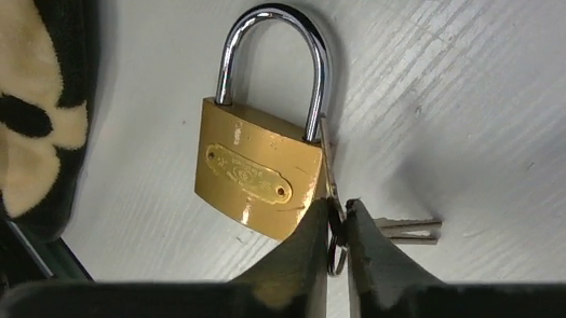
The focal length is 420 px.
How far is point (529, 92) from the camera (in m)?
0.139
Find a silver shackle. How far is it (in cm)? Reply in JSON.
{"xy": [268, 12], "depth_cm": 16.8}
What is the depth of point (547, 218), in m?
0.146
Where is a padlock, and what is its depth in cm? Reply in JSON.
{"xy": [260, 164], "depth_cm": 18.1}
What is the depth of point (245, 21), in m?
0.174
